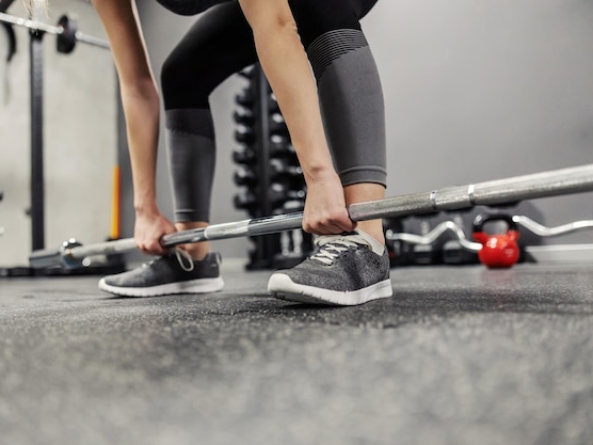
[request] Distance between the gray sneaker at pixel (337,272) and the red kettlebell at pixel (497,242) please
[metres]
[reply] The segment joining the gray sneaker at pixel (337,272) and the red kettlebell at pixel (497,242) has a length of 1.38 metres.
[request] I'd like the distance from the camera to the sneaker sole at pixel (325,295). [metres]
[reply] The depth of the sneaker sole at pixel (325,295) is 1.51 metres.
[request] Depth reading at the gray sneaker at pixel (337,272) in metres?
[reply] The estimated depth of the gray sneaker at pixel (337,272) from the camera is 1.53 metres.
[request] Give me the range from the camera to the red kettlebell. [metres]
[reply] The z-distance from the camera to the red kettlebell is 2.73 metres.
